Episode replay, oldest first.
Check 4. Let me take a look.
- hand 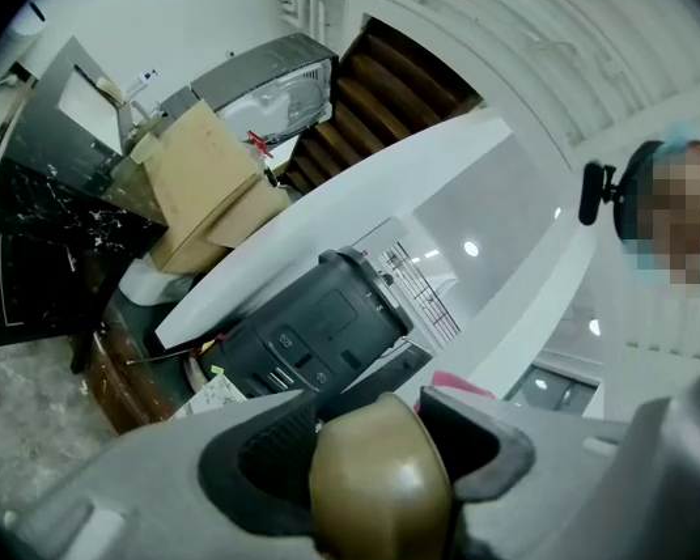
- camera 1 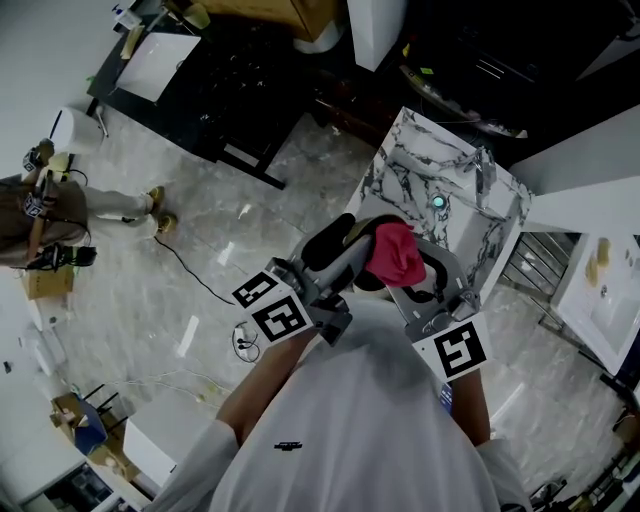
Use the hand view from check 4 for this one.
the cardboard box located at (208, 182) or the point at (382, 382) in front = the cardboard box located at (208, 182)
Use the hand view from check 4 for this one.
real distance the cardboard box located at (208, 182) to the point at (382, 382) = 1.25 metres
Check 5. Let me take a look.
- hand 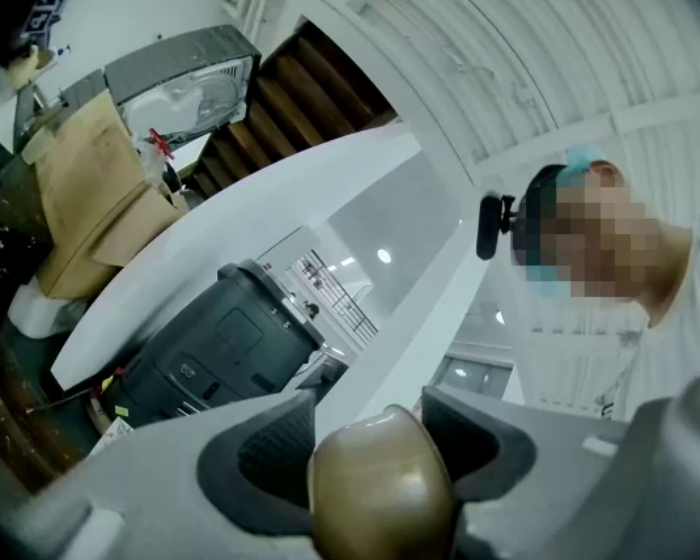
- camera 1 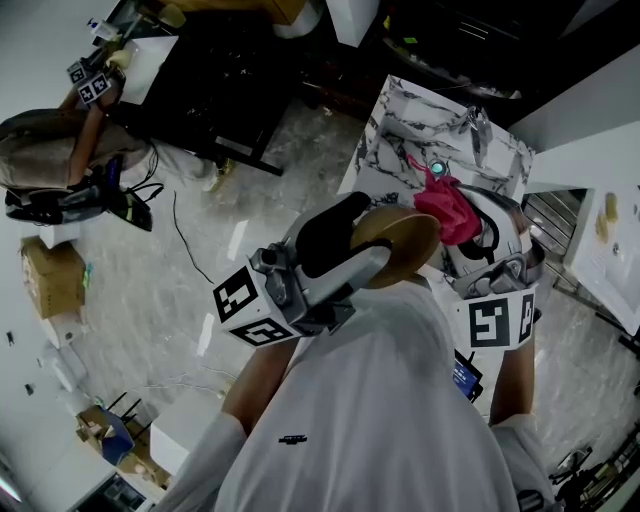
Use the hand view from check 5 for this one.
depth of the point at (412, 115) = 1.13 metres
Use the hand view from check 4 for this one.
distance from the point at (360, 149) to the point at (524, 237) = 4.06 metres
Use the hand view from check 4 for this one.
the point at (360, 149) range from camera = 1.91 metres
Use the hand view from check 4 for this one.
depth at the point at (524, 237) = 3.43 metres
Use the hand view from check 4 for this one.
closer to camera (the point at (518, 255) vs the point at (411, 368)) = the point at (411, 368)
